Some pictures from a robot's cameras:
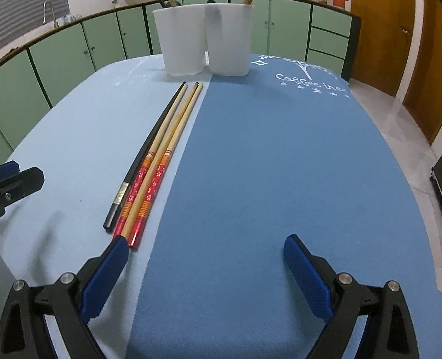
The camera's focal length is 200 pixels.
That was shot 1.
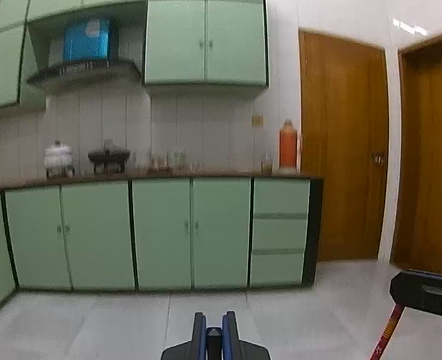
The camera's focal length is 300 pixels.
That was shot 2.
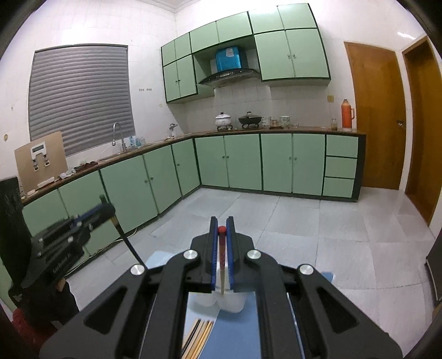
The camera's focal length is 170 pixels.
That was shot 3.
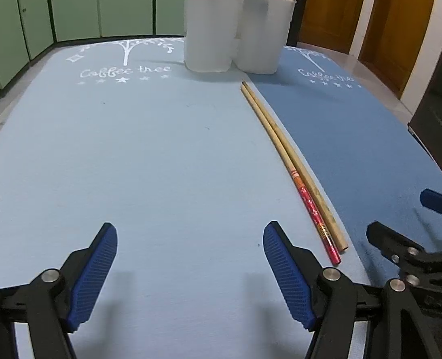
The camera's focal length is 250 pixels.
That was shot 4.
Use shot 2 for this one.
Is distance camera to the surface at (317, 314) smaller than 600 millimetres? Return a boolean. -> False
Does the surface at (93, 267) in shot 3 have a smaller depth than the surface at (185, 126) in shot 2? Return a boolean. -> True
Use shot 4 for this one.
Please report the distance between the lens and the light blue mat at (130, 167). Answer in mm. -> 191
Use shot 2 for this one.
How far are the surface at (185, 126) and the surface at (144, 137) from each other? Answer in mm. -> 326
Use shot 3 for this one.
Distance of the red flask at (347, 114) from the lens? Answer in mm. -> 1332
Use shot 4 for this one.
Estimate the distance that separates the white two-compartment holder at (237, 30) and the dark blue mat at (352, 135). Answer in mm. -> 200
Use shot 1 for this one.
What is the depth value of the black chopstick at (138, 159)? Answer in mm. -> 163
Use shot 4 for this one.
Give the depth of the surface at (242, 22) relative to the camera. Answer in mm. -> 277
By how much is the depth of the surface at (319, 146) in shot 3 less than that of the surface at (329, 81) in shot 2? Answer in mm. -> 845
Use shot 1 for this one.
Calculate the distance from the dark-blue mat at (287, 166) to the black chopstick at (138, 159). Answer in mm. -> 129
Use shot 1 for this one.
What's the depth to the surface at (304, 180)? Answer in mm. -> 152
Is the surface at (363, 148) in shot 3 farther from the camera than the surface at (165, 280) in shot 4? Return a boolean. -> True
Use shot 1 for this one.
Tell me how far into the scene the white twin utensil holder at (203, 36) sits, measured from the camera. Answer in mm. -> 244
